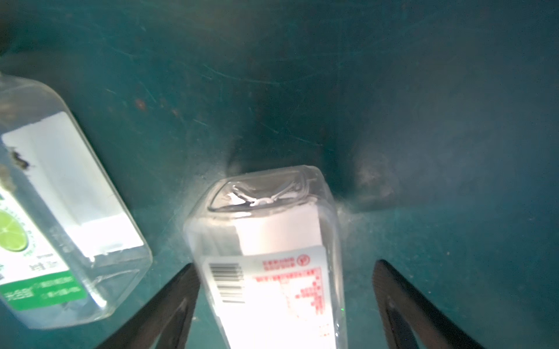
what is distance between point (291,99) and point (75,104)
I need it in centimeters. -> 12.4 cm
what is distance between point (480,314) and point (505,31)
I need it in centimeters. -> 16.9 cm
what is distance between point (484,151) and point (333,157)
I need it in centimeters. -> 7.8 cm
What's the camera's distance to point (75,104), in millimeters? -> 112 mm
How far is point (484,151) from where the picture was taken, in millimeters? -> 103 mm
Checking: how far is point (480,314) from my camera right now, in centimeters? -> 13.9 cm
